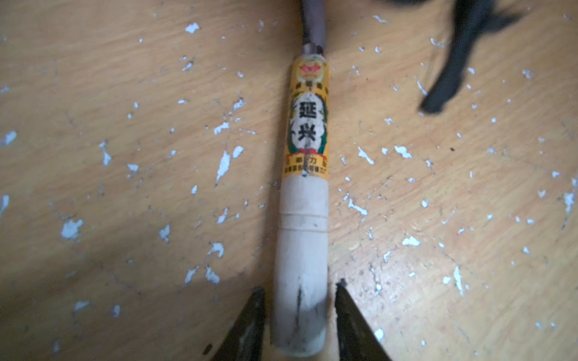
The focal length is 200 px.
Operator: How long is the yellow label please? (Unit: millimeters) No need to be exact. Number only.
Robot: 59
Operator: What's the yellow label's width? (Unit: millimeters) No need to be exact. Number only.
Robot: 19
